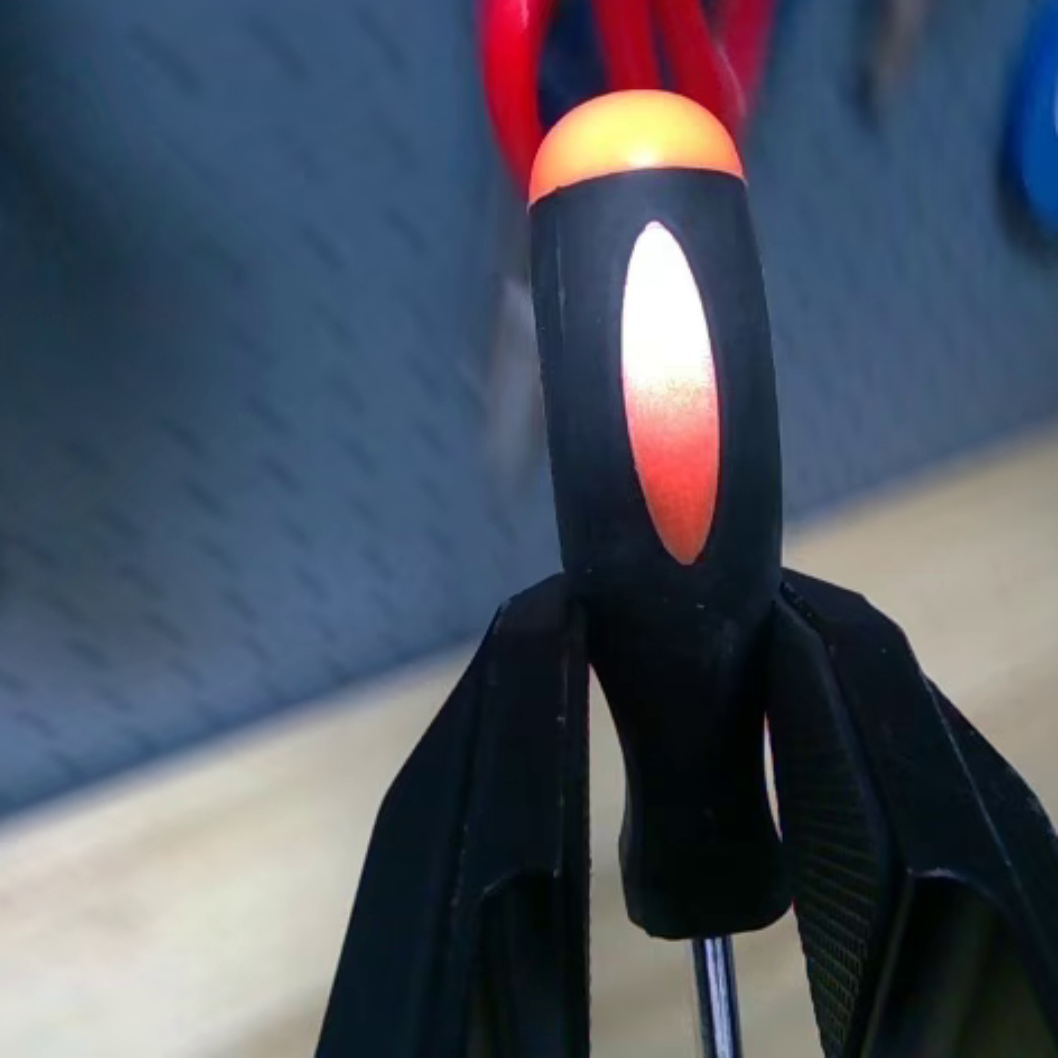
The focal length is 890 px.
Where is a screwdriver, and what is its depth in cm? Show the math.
Pixel: (660, 521)
Edges: (570, 583), (777, 562)
Span in the image = sqrt((777 - 570)^2 + (583 - 562)^2) = 208 px
Real span: about 2.2 cm
Distance from the camera = focal length * real span / span in the image = 890 * 2.2 / 208 = 9.4 cm
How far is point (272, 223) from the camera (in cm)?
23.8
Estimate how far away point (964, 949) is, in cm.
6.0
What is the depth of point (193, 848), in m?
0.312
